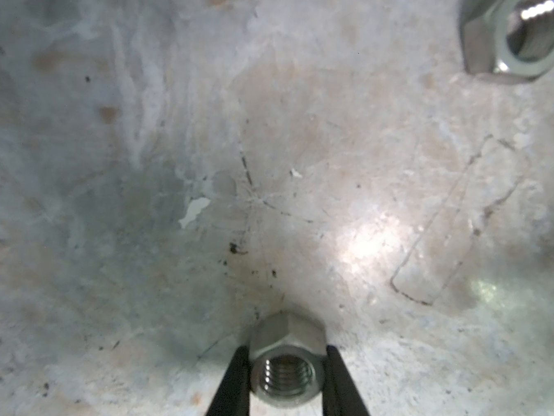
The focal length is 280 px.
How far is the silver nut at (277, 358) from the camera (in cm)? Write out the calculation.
Physical size ≈ 2.2 cm
Endpoints: (249, 357), (322, 362)
Size in pixels = √((322 − 249)² + (362 − 357)²) = 73 px
Distance = focal length × physical size ÷ size in pixels = 280 × 2.2 ÷ 73 = 8.4 cm
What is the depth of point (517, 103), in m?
0.081
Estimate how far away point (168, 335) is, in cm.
9.2
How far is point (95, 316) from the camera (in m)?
0.089
